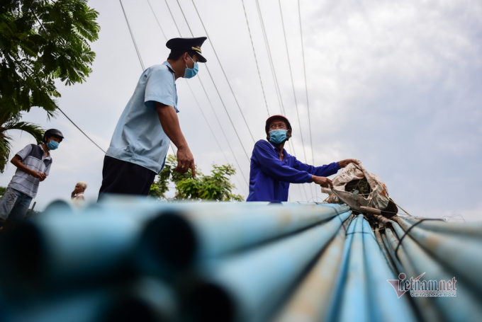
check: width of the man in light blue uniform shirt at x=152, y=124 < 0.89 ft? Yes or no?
no
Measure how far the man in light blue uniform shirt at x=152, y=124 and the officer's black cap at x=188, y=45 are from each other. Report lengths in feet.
around 2.3 ft
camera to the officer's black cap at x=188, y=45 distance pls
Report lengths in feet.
around 7.8 ft
